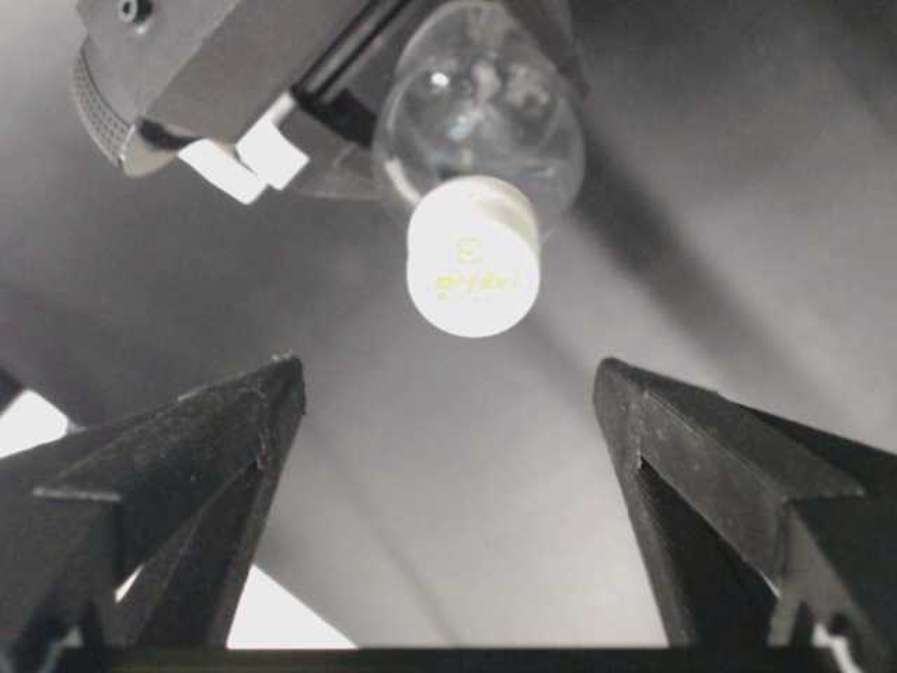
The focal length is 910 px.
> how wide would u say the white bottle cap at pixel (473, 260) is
approx. 3 cm
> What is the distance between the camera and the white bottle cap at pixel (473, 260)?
approx. 20 cm
